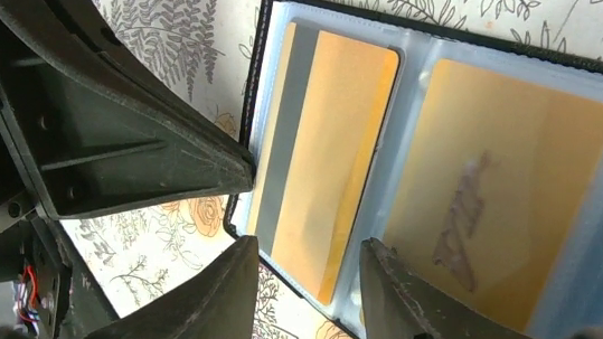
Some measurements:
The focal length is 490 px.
1. As the wrist camera sees it, which direction, left or right, brings the gripper toward contact with the wallet?
A) right
B) left
A
2. Would the wallet be cut away before the middle if you cropped the photo bit by bit from its right side?
A) no
B) yes
B
